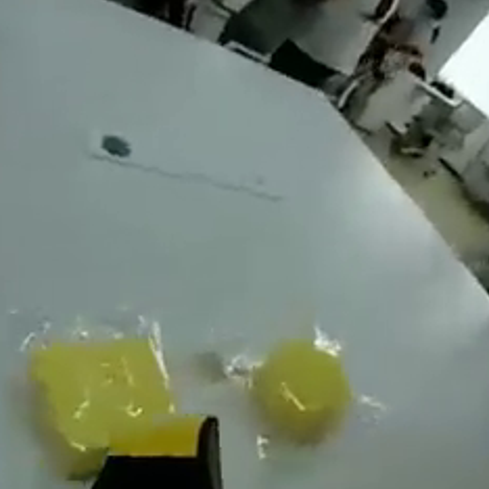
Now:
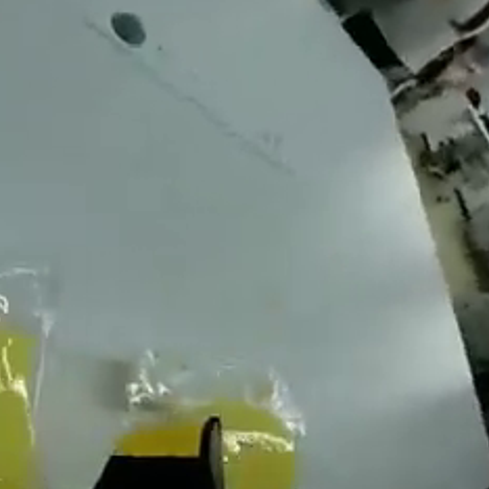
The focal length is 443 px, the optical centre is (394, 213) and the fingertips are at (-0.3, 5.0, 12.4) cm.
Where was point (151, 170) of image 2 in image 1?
[180, 231]
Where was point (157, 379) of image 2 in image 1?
[238, 356]
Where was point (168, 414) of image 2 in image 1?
[251, 376]
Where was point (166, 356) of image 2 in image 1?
[238, 340]
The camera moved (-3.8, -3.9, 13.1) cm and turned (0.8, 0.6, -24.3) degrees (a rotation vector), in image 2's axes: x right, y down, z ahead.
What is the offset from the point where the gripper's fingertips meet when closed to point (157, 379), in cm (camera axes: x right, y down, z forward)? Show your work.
Same point in image 1: (238, 356)
Lens distortion: too large to triangulate
Depth ≈ 22.3 cm
Right of the camera ≈ -14.1 cm
Down from the camera ≈ 9.9 cm
Offset = (right, down, depth) − fingertips = (-14.1, 9.9, 22.3) − (-0.3, 5.0, 12.4) = (-13.8, 4.9, 9.9) cm
Between the fingers? no
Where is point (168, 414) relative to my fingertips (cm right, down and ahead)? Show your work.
Same point in image 1: (251, 376)
Lens distortion: too large to triangulate
Depth ≈ 21.8 cm
Right of the camera ≈ -13.4 cm
Down from the camera ≈ 12.0 cm
Offset = (right, down, depth) − fingertips = (-13.4, 12.0, 21.8) − (-0.3, 5.0, 12.4) = (-13.1, 7.0, 9.4) cm
Between the fingers? no
